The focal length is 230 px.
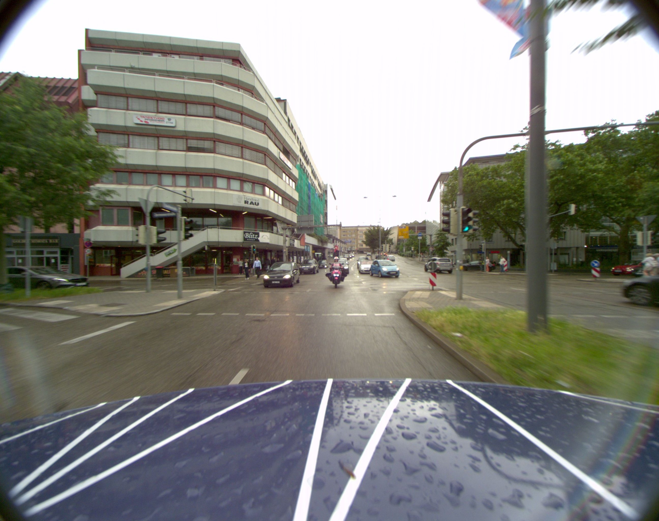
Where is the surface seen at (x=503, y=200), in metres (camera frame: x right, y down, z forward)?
(20.28, -7.35, 27.23)

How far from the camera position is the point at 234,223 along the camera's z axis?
83.5ft

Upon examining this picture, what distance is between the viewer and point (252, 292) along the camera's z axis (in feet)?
38.2

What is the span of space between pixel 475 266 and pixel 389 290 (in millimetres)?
23566

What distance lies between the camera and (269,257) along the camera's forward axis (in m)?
31.7

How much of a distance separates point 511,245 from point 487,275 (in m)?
31.1

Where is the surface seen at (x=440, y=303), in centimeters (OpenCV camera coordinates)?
(376, 137, 793)

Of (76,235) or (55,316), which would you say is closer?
(55,316)

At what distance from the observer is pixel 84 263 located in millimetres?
22828

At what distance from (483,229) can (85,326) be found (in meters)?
44.5

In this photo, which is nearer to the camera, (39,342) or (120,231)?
(39,342)

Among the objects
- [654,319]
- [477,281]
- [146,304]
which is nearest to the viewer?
[654,319]

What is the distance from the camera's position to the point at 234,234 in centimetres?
2338

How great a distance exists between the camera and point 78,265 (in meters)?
22.8

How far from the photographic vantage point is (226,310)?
7605 mm

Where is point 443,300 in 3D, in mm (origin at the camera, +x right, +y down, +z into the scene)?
(4149, 1371, 8490)

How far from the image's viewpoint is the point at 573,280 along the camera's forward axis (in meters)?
16.1

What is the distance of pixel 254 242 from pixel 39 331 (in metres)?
19.4

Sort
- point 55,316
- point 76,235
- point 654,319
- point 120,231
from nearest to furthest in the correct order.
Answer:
1. point 654,319
2. point 55,316
3. point 120,231
4. point 76,235

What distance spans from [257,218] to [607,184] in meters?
34.8

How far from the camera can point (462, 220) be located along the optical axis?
747cm

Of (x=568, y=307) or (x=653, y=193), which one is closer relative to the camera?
(x=568, y=307)

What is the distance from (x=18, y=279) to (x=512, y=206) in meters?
38.0
